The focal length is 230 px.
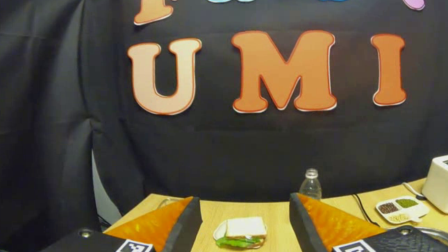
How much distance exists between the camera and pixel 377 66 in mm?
622

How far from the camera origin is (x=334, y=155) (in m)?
0.734

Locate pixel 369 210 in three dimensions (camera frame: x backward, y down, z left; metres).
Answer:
(-0.555, 0.334, -0.442)

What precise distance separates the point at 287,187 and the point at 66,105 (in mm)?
960

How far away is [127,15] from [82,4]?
0.320m

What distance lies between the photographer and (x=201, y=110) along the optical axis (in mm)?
783

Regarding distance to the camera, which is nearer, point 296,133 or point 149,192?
point 296,133

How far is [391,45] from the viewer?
584 millimetres

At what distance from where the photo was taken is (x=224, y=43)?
70.3cm

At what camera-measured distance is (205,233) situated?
23.05 inches

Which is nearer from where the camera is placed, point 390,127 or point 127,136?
point 390,127

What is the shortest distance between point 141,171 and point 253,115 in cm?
58.0

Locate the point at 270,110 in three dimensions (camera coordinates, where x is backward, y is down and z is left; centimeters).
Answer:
(-73.8, -5.9, -15.5)

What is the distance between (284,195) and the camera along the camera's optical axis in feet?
2.714

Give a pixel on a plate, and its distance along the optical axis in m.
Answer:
[222,231], 0.583 m

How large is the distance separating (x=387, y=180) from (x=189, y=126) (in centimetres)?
85.2

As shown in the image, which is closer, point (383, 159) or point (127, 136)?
point (383, 159)

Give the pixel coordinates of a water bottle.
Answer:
(312,184)

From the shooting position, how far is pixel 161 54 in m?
0.753
